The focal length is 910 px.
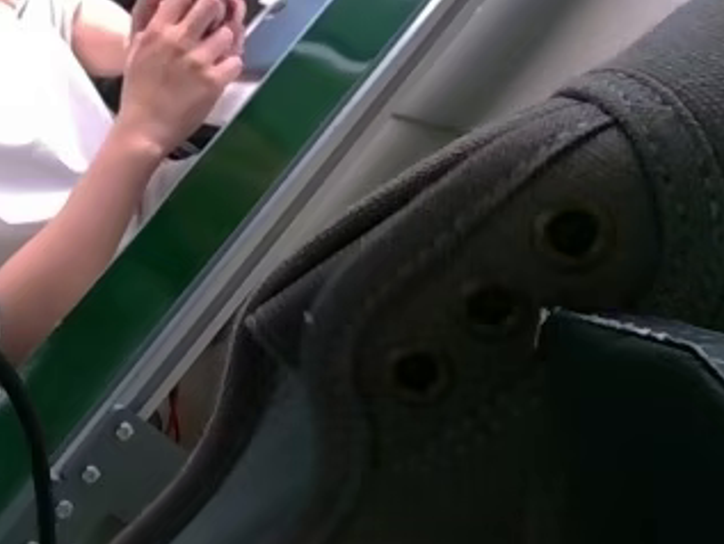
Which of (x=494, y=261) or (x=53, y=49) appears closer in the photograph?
(x=494, y=261)

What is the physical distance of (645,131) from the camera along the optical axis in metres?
0.107

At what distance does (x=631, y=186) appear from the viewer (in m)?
0.107

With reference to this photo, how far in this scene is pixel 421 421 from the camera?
0.378ft

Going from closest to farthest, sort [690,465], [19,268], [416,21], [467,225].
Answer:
[690,465], [467,225], [416,21], [19,268]

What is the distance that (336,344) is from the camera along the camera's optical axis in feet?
0.369

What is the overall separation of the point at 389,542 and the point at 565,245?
44 millimetres

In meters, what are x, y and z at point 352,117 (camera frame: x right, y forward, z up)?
(-0.005, 0.399, 0.067)

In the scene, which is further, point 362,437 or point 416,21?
point 416,21

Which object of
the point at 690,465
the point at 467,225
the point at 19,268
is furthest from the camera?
the point at 19,268

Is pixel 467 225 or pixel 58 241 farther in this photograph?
pixel 58 241

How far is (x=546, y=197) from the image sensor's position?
10.7 centimetres

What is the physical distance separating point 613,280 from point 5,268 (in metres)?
0.708

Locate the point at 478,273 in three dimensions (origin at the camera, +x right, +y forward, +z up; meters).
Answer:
(0.013, 0.109, 0.000)

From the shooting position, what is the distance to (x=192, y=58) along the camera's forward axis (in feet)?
2.494

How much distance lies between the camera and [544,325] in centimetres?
11.1

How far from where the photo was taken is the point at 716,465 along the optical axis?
0.078 metres

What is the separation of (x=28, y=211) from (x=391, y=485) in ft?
2.534

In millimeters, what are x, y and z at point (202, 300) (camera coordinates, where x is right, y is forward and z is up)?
(-64, 360, -12)

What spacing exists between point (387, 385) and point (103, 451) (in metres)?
0.272

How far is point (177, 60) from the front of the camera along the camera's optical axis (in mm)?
759

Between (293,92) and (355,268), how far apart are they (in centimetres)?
32.0
